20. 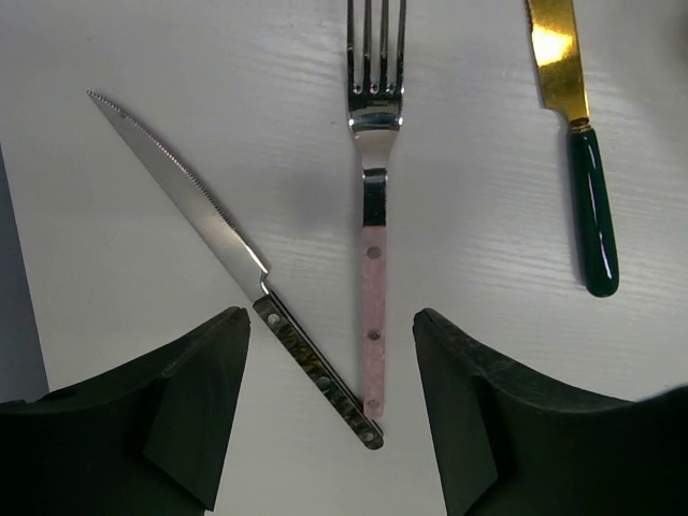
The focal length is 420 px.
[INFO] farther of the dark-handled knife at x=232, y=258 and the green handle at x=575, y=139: the dark-handled knife
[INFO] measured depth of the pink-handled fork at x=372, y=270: 0.204 m
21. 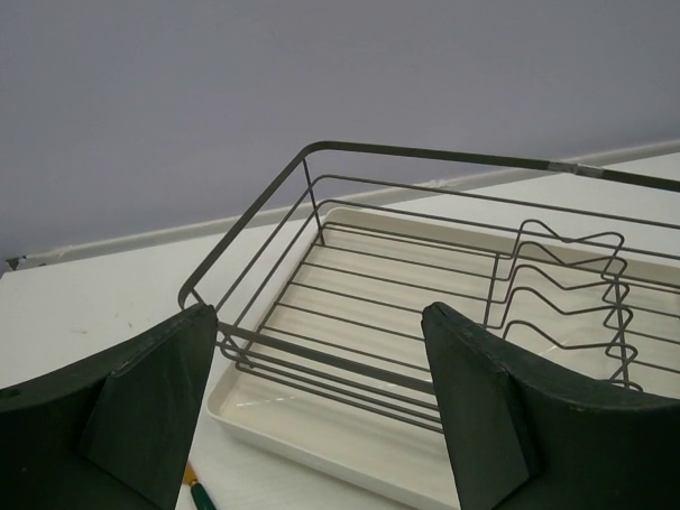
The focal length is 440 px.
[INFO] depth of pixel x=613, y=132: 0.668 m
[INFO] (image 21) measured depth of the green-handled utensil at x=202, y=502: 0.326 m
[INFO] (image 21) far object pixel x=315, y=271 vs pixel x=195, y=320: pixel x=315, y=271
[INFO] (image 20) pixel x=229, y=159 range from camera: 0.190 m
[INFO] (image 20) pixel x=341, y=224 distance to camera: 0.200 m
